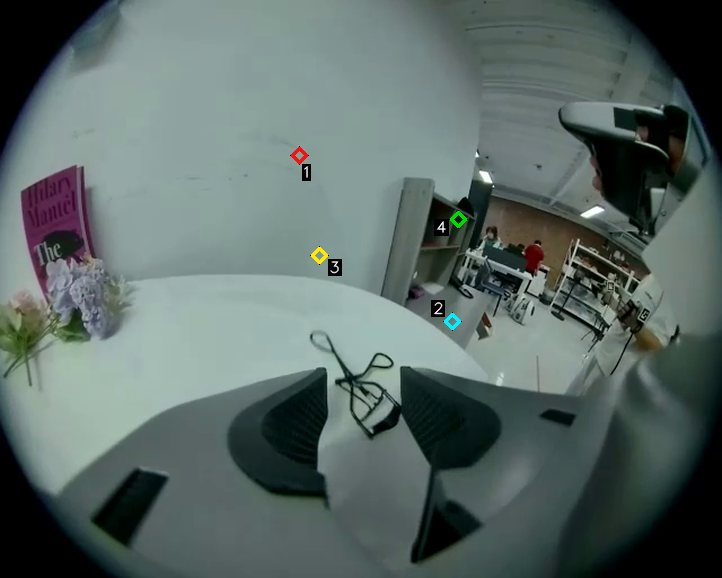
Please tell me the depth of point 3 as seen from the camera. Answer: 506 millimetres
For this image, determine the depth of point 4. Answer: 973 millimetres
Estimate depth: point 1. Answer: 334 millimetres
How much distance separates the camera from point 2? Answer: 842 millimetres
